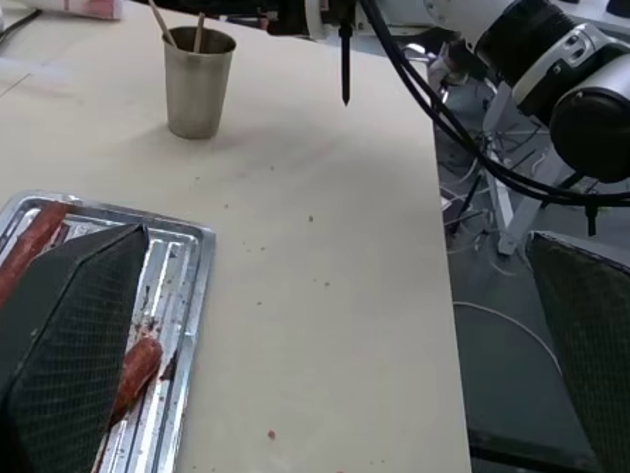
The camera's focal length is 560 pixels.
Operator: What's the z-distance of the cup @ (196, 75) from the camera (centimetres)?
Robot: 45.7
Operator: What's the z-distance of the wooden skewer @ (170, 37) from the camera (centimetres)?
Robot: 46.0
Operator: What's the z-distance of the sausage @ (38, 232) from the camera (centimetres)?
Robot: 34.6
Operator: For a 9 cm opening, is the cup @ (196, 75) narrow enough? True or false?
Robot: True
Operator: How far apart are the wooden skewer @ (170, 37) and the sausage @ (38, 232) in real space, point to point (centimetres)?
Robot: 20.2
